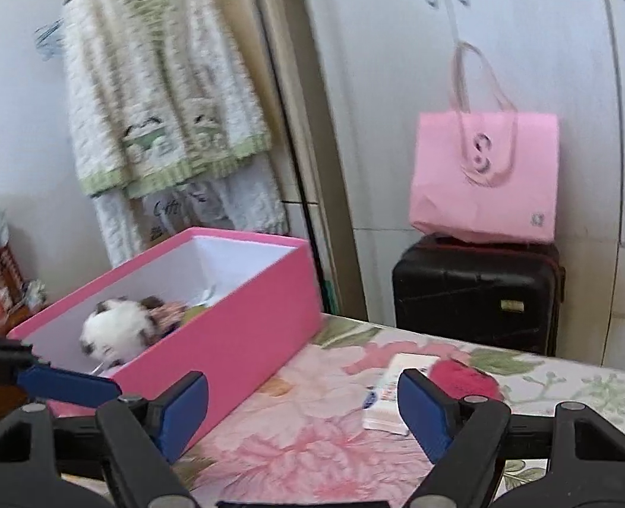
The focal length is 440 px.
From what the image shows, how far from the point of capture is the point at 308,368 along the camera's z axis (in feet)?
1.460

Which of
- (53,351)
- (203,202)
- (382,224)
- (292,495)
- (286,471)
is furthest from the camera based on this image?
(203,202)

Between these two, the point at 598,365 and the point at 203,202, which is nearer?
the point at 598,365

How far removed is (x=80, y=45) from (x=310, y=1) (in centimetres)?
58.9

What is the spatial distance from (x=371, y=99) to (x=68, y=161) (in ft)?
3.776

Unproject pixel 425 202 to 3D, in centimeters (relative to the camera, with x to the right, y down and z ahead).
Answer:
(23.9, -11.1, 91.8)

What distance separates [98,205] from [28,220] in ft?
1.802

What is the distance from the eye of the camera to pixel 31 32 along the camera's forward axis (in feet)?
4.122

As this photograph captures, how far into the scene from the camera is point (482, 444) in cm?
7.3

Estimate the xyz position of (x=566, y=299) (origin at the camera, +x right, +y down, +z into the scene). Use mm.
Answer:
(628, 105, 963)

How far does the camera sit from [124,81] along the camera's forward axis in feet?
3.299

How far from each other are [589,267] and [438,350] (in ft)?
2.324

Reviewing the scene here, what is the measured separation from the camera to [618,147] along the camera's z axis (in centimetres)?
75.8

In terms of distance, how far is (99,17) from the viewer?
0.930 m

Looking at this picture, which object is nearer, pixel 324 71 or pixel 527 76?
pixel 527 76

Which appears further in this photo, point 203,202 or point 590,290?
point 203,202

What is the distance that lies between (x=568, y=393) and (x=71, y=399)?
384 mm

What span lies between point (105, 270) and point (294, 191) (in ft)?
2.765

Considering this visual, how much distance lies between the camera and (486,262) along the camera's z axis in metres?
0.848

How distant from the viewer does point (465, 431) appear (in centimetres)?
7.9

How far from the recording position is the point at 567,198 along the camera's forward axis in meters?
0.871

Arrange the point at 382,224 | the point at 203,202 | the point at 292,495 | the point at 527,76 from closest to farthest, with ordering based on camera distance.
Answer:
1. the point at 292,495
2. the point at 527,76
3. the point at 382,224
4. the point at 203,202

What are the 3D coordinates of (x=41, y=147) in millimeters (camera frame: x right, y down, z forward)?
(-994, -408, 1384)
